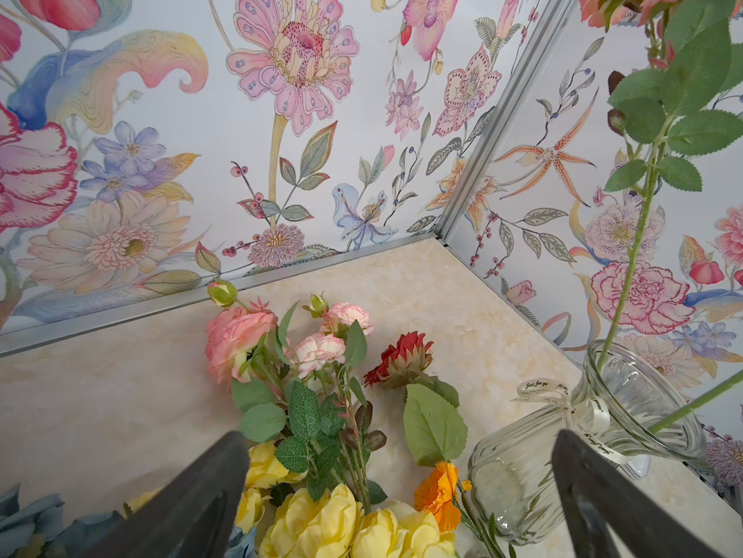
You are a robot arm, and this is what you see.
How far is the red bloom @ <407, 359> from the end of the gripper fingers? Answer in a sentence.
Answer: From the fingertips, the distance to the red bloom @ <407, 359> comes to 11.3 in.
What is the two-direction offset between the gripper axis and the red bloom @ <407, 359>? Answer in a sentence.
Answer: Aligning the claw with the red bloom @ <407, 359> in gripper coordinates takes 0.3 in right and 6.7 in down.
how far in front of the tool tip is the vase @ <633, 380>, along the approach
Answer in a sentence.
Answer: Depth-wise, along the approach, the vase @ <633, 380> lies in front of the fingers by 5.9 in.
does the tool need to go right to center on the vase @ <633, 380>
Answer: yes
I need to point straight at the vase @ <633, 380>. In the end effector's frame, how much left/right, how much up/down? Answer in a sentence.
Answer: Aligning the claw with the vase @ <633, 380> in the gripper's own frame takes 8.3 in right and 4.9 in down.
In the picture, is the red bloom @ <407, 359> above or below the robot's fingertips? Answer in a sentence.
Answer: In the picture, the red bloom @ <407, 359> is above the robot's fingertips.
